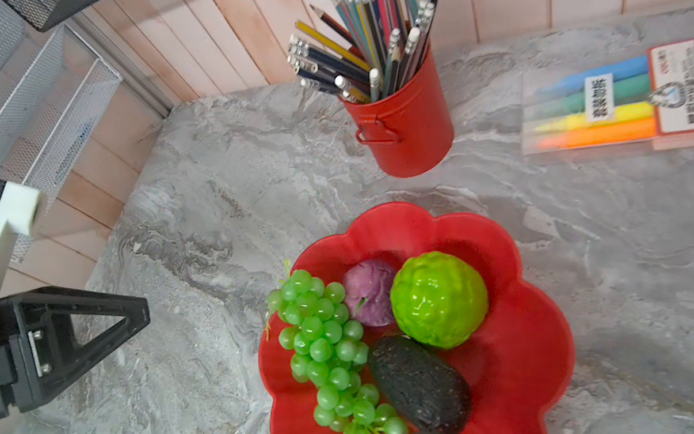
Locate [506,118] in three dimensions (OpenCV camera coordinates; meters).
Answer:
(0.162, -0.094, 0.433)

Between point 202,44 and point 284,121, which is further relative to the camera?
point 202,44

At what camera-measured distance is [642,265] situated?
0.321m

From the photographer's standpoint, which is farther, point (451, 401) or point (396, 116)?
point (396, 116)

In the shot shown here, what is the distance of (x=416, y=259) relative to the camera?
323 mm

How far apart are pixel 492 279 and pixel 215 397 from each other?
32.0cm

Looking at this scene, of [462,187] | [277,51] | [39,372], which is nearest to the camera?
[39,372]

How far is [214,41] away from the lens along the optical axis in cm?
64.6

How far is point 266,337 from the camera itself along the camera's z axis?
368mm

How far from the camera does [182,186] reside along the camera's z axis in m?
0.641

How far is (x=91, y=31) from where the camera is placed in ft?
2.208

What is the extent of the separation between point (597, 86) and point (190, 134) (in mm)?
616

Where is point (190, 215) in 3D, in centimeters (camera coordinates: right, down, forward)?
(-25.3, -0.2, 59.5)

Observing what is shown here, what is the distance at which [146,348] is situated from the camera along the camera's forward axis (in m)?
0.502

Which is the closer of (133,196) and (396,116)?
(396,116)

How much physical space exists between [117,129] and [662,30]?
0.834 m

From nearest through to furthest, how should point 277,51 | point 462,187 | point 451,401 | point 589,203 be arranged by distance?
point 451,401, point 589,203, point 462,187, point 277,51

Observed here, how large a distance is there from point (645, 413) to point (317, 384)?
0.232 metres

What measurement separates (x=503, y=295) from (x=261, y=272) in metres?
0.283

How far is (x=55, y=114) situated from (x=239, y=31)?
0.352 m

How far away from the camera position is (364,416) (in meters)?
0.313

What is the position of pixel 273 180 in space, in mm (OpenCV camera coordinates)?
(-110, -48, 550)

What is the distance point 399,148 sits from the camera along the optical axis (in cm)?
41.1
